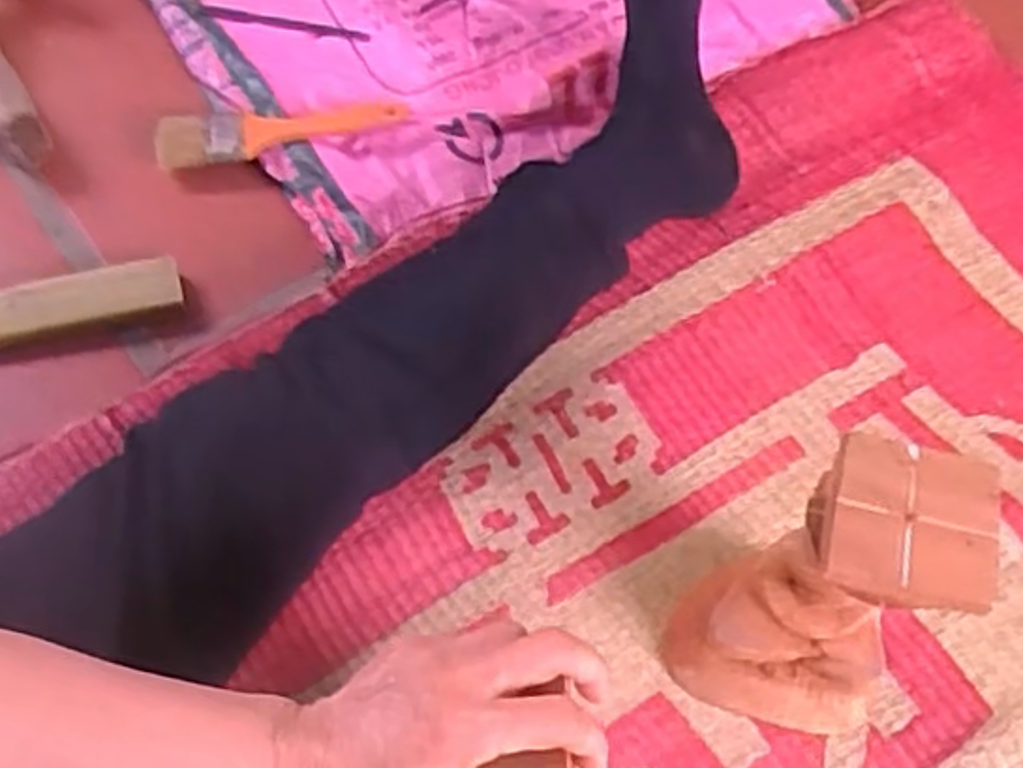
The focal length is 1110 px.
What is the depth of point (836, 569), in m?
0.565
